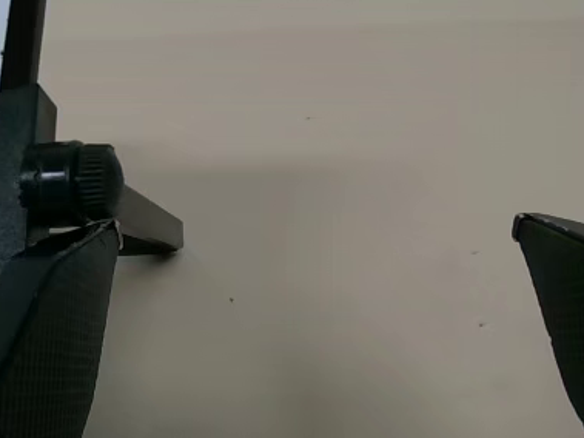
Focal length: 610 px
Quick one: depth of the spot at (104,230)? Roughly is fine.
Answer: Maybe 10 cm.
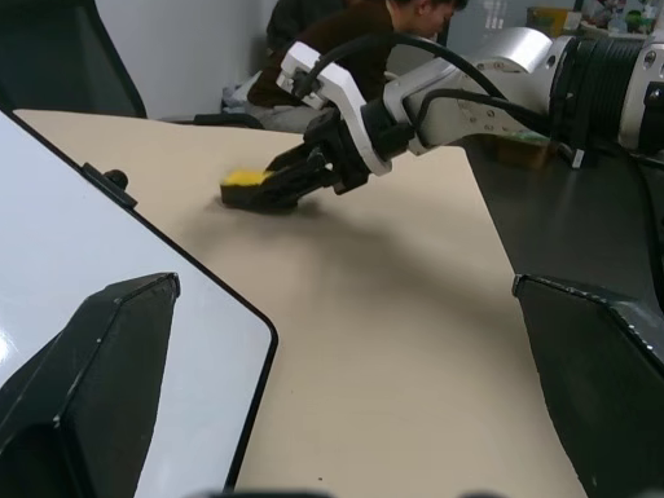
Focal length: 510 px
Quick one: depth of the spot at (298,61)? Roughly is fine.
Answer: Maybe 38 cm.
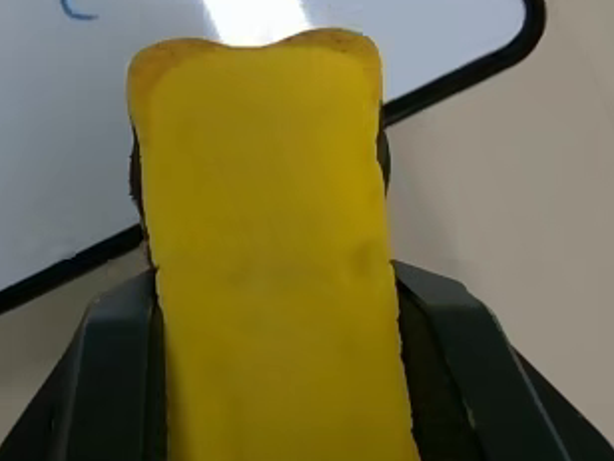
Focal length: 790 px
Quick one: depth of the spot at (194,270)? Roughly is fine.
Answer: Maybe 8 cm.
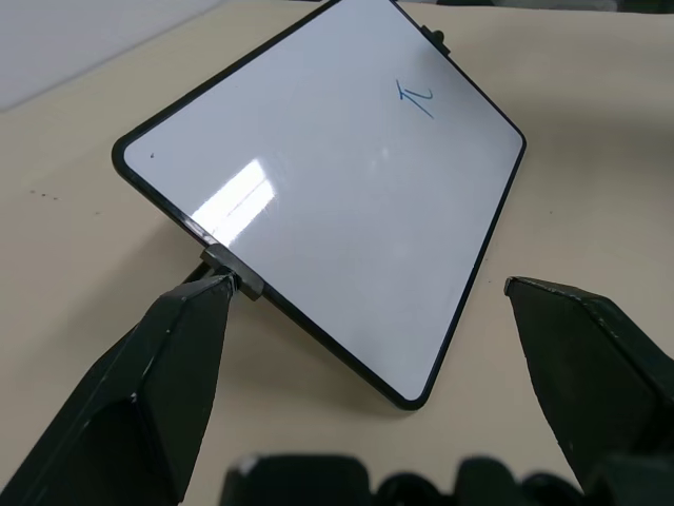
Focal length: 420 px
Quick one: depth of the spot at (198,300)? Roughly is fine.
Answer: Maybe 8 cm.
